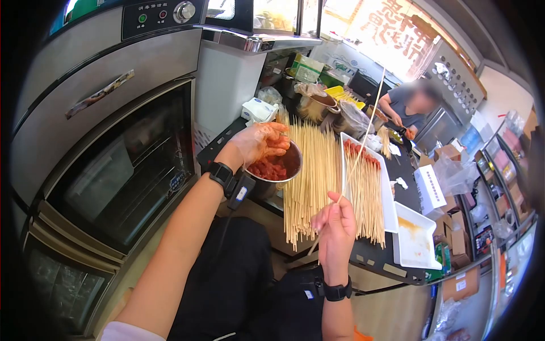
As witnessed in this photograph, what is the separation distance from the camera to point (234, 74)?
1.392 feet

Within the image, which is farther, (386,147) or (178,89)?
(386,147)

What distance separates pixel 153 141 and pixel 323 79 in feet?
3.667

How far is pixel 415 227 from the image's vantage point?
54.8 centimetres

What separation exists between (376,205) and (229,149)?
1.610 feet

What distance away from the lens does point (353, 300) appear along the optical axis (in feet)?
2.372

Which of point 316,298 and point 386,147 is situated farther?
point 386,147

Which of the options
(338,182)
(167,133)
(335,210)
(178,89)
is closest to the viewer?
(335,210)

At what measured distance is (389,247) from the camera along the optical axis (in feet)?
1.512

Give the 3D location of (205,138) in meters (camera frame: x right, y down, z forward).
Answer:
(-0.338, -0.158, 0.784)

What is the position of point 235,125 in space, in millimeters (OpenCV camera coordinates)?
(-143, -158, 588)

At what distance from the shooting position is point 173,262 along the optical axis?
182mm

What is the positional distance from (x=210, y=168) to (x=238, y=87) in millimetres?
330

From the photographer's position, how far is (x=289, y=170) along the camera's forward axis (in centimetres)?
46.5

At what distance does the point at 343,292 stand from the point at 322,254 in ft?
0.278

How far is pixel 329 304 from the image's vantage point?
0.833 feet

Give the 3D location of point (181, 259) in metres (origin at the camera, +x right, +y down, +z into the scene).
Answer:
(-0.132, 0.123, 0.195)

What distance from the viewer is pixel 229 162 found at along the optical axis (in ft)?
1.008

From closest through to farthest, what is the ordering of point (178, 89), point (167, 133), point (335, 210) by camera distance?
point (335, 210), point (178, 89), point (167, 133)

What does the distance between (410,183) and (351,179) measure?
514 millimetres

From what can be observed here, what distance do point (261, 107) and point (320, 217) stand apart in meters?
0.447

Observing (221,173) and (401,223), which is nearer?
(221,173)

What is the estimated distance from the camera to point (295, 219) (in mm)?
421
